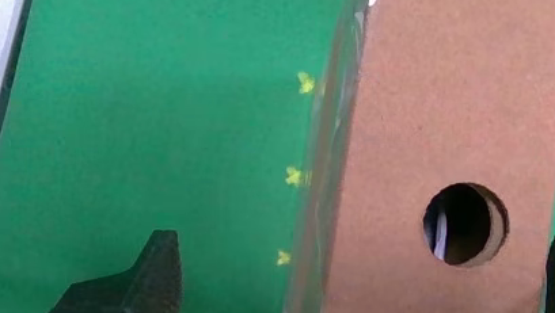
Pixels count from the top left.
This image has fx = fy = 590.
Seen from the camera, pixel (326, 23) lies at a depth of 0.413 meters.
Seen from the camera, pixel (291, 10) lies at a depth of 0.416 meters.
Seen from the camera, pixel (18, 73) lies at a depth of 0.420 meters.
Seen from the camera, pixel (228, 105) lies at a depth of 0.409 meters.
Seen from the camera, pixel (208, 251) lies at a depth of 0.395 meters.
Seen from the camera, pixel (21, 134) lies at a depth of 0.415 meters.
